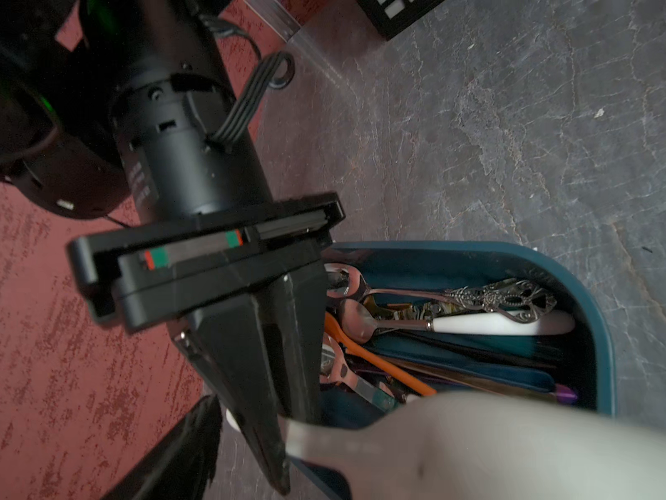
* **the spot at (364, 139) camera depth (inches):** 14
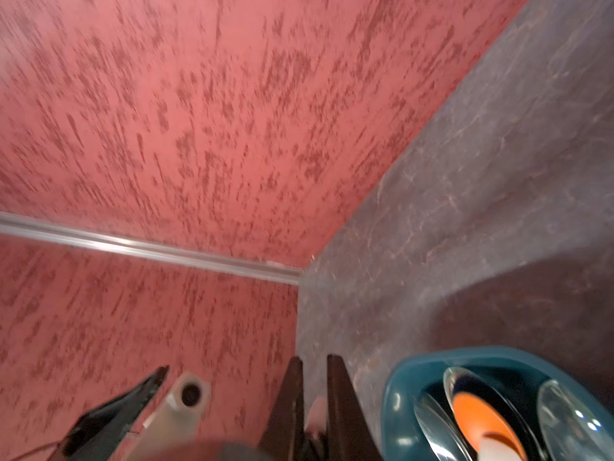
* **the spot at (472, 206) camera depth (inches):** 10
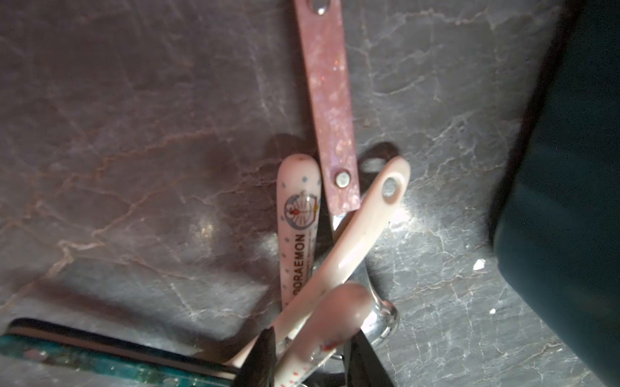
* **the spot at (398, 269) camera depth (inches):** 5
